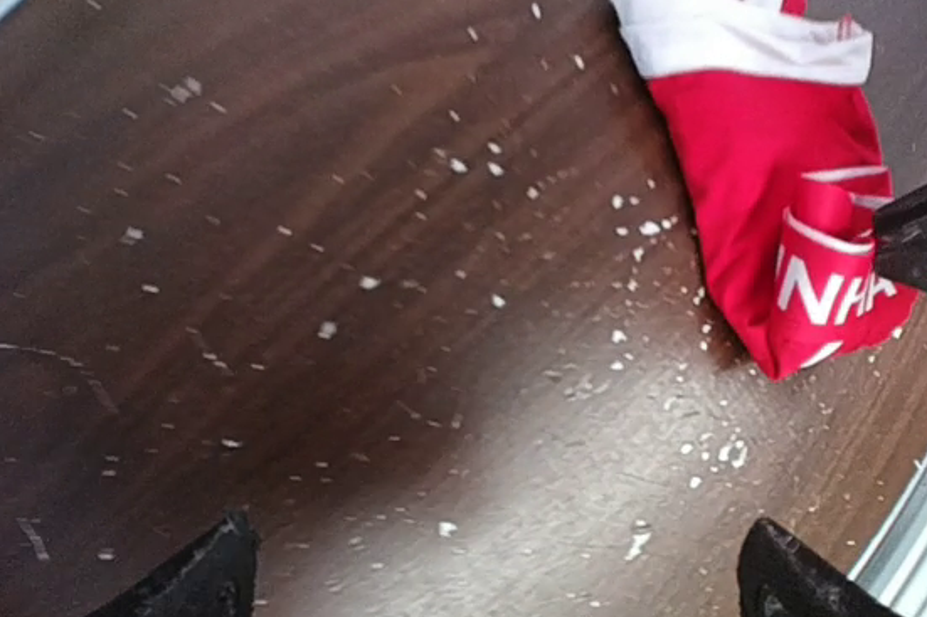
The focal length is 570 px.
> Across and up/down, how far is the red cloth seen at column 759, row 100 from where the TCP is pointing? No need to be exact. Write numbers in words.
right: ninety-five millimetres, up: sixty-four millimetres
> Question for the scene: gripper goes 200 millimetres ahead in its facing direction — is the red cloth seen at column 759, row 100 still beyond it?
no
